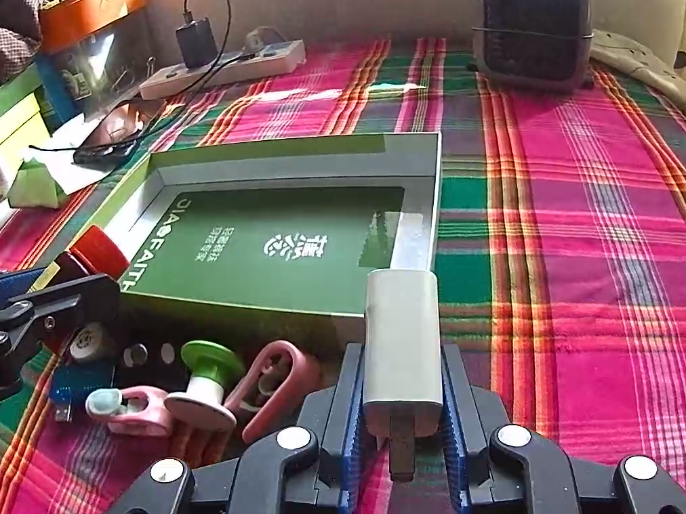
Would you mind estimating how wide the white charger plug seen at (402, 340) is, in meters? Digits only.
0.019
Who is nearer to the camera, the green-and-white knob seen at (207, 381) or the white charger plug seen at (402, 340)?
white charger plug
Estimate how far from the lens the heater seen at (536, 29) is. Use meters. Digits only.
0.344
